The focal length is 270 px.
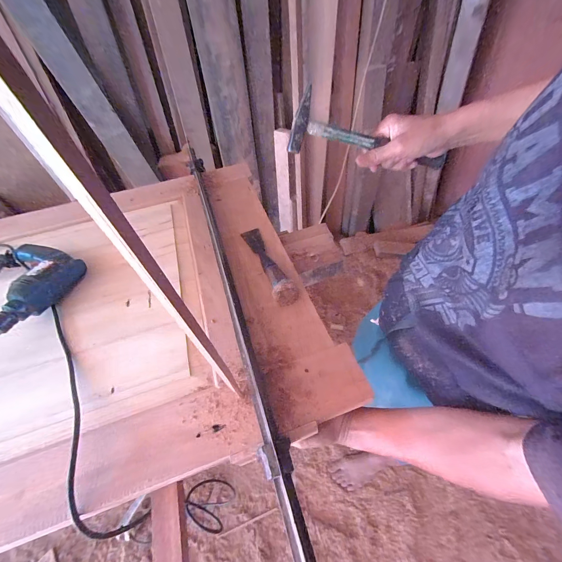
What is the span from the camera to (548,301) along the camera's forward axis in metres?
0.177

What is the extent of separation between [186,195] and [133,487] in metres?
0.682

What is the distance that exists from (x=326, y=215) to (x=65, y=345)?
1.243 meters

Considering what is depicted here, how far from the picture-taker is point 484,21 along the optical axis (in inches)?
41.69

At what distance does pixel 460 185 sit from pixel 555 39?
66.2 centimetres

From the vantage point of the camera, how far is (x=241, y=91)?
1.074 metres

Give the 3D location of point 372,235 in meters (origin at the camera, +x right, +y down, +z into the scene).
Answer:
(0.545, -0.270, 1.576)

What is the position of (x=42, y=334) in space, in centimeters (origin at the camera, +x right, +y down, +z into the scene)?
(-44.6, 10.0, 49.5)

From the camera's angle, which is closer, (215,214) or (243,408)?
(243,408)

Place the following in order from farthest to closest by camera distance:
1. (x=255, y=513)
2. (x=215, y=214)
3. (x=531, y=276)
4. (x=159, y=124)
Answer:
1. (x=159, y=124)
2. (x=255, y=513)
3. (x=215, y=214)
4. (x=531, y=276)

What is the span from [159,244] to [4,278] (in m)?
0.326

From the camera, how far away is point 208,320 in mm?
502

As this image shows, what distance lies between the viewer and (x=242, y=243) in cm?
62.7

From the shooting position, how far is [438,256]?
31.0 centimetres

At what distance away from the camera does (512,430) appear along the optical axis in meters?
0.292

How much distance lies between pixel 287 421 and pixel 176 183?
748 millimetres

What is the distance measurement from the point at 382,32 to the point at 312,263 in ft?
3.243

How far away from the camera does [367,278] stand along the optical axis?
57.31 inches

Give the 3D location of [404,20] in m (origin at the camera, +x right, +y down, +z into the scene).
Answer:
(0.458, -0.967, 0.984)

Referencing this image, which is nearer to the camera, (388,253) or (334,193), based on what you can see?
(334,193)

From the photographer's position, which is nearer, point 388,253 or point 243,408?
point 243,408

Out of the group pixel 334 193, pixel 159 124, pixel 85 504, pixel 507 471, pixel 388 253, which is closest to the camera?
pixel 507 471

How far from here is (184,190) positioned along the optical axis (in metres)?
0.796
